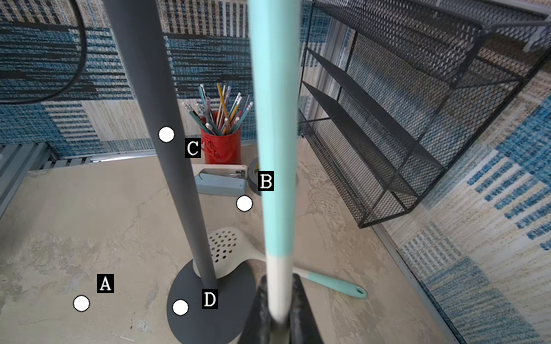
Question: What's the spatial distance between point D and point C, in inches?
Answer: Best guess: 12.2 inches.

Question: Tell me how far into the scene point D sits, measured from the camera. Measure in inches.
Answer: Roughly 12.8 inches from the viewpoint.

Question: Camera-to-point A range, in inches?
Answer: Approximately 12.5 inches.

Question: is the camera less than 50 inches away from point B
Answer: yep

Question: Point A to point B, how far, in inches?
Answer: It comes to 11.8 inches.

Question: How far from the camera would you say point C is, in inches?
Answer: Maybe 4.9 inches.

